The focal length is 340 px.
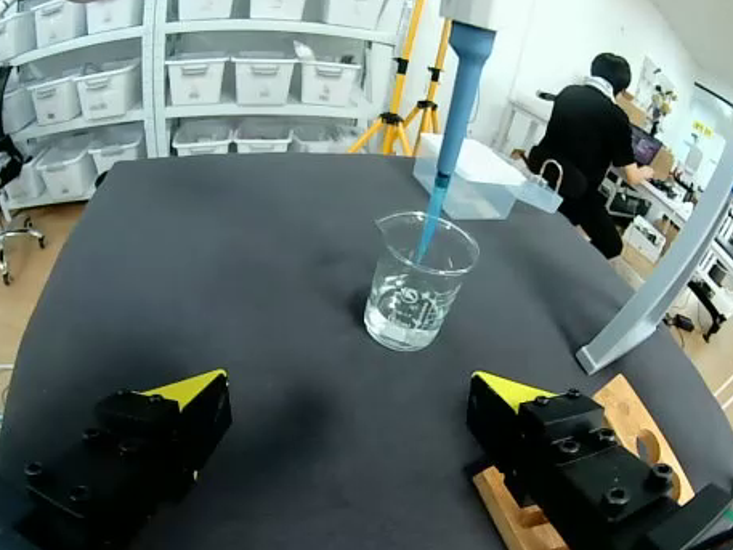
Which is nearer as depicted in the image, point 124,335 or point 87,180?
point 124,335

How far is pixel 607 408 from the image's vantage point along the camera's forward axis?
0.126m

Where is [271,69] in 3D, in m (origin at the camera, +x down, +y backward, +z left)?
(-0.904, -1.254, 0.412)

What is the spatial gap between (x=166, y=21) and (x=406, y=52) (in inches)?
44.38

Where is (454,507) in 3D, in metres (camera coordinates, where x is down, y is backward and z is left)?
(0.137, -0.159, -0.053)

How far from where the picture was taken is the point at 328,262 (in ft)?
0.988

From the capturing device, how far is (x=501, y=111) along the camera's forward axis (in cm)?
234.1

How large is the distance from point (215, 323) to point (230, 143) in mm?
1570

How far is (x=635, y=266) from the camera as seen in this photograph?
2175mm

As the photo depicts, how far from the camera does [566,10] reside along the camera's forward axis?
180.7 cm

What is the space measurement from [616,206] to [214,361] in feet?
10.980

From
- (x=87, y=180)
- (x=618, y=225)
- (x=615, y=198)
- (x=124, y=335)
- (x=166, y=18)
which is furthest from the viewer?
(x=618, y=225)

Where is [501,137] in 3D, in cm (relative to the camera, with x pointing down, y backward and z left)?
(-109.1, -240.7, -109.5)

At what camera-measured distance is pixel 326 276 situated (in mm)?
287

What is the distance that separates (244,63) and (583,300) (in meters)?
1.492

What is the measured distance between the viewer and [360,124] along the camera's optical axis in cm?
187.9

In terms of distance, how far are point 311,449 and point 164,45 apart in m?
1.641

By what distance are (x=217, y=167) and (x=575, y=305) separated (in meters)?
0.470

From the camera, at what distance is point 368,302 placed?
0.247 meters

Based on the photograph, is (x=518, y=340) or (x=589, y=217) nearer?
(x=518, y=340)

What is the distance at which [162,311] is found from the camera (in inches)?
8.75

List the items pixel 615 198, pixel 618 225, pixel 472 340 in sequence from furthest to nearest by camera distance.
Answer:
1. pixel 618 225
2. pixel 615 198
3. pixel 472 340
